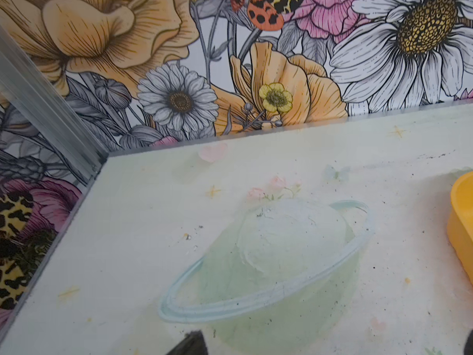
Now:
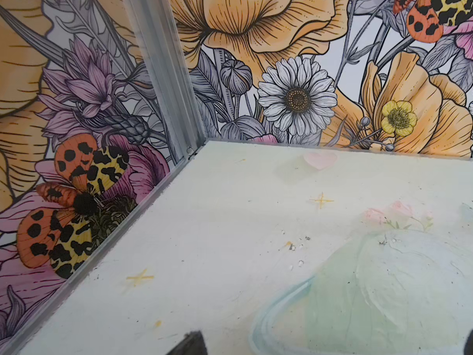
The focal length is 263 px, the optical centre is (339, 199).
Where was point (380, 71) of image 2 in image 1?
[244, 62]
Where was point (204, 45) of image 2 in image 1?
[68, 72]
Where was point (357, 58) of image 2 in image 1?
[218, 55]
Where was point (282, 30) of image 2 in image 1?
[138, 44]
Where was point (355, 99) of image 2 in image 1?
[231, 90]
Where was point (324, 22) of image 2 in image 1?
[175, 30]
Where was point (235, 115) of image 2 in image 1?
[127, 126]
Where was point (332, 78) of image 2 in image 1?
[203, 76]
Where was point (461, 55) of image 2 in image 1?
[307, 35]
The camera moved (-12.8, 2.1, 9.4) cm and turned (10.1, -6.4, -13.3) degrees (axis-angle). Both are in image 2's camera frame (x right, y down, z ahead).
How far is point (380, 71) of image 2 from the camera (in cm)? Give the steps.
Match in image 1: (244, 62)
Lens distortion: small, but non-square pixels can throw off triangulation
Depth ~ 39.7 cm
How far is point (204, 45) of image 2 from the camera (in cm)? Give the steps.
Match in image 1: (68, 72)
Lens distortion: small, but non-square pixels can throw off triangulation
Depth ~ 39.5 cm
